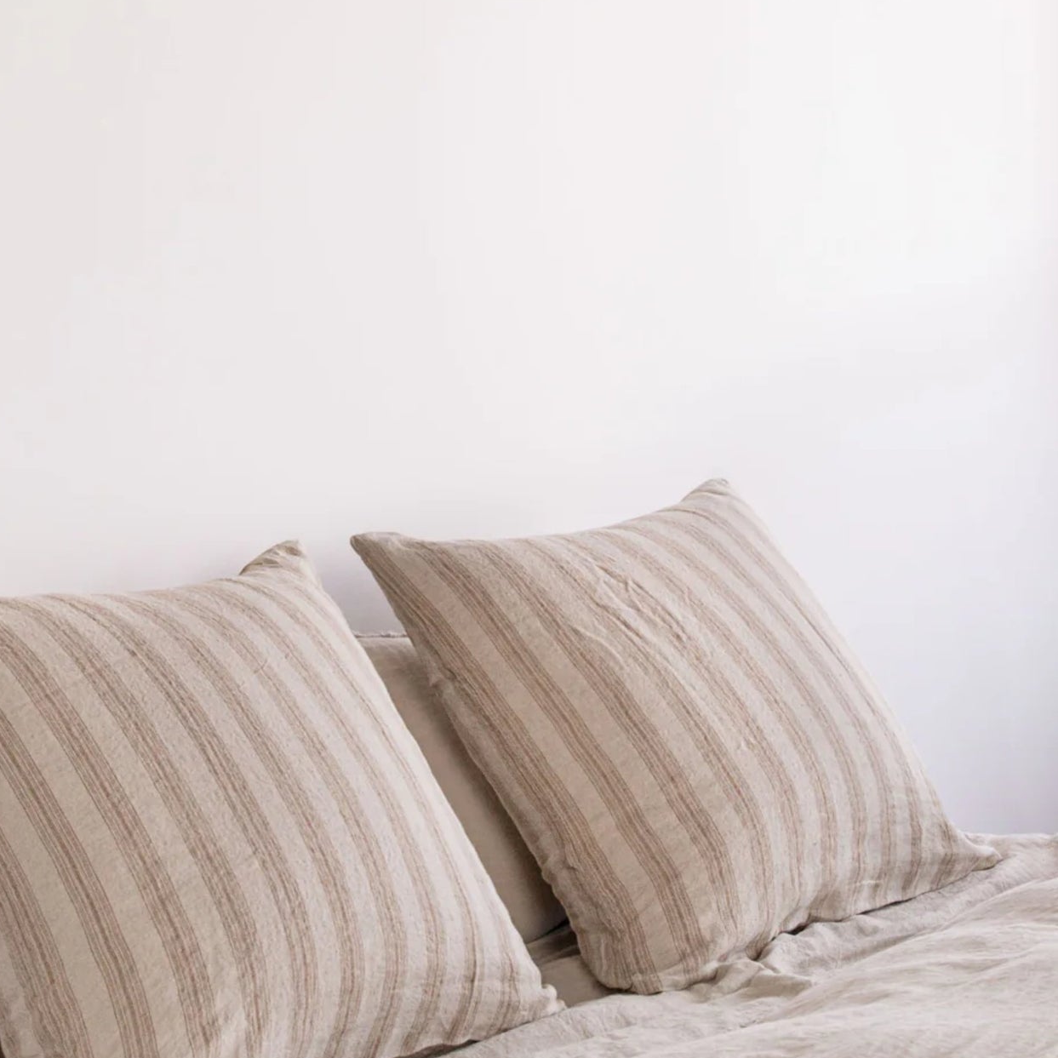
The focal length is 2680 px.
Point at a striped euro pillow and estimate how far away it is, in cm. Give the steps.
Location: (672, 732)
Edge pixels: (373, 534), (889, 902)
Apparent span = sqrt((889 - 373)^2 + (902 - 534)^2) = 634 px
Physical span: about 71.0 cm
Distance = focal length * physical span / apparent span = 2680 * 71.0 / 634 = 300.1 cm
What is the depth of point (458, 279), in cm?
350.3
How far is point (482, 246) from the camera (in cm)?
354.0
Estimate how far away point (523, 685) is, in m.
2.971
